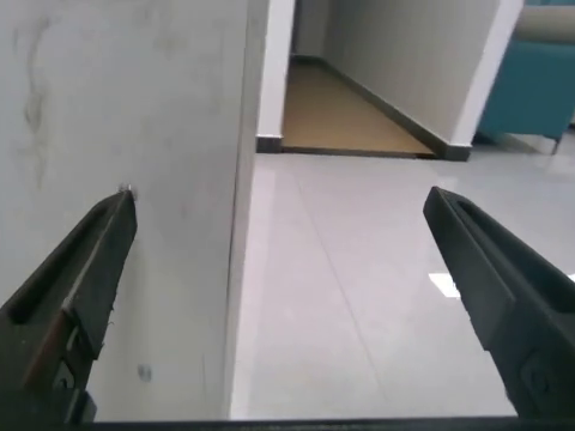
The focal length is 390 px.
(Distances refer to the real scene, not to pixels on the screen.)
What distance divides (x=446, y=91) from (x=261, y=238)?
1.264m

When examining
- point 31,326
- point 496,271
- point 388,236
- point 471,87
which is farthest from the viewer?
point 471,87

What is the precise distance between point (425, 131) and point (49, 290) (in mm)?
2108

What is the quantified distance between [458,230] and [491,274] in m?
0.018

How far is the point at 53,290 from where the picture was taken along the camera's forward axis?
81 millimetres

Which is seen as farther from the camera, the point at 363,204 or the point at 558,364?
the point at 363,204

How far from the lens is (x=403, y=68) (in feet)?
7.139

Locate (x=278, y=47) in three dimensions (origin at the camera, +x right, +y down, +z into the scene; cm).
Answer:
(-3.6, -61.5, 143.2)

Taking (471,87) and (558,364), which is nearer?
(558,364)

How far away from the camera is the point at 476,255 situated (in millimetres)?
101

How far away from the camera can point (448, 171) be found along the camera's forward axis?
1806 millimetres

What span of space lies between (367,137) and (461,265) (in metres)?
1.911

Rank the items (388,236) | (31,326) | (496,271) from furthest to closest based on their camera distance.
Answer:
(388,236), (496,271), (31,326)

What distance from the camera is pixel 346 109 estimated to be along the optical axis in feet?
7.482

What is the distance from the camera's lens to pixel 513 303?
0.088m

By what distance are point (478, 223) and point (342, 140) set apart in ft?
5.888

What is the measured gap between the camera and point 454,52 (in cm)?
183.3

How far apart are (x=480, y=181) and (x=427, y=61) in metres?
0.677

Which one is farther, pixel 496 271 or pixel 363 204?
pixel 363 204

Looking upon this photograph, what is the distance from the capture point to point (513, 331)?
88mm

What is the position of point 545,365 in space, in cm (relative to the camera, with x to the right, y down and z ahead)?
(5.0, 2.9, 7.9)

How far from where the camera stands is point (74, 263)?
0.290 ft

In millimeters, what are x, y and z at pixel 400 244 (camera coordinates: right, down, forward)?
(353, 93, 1265)
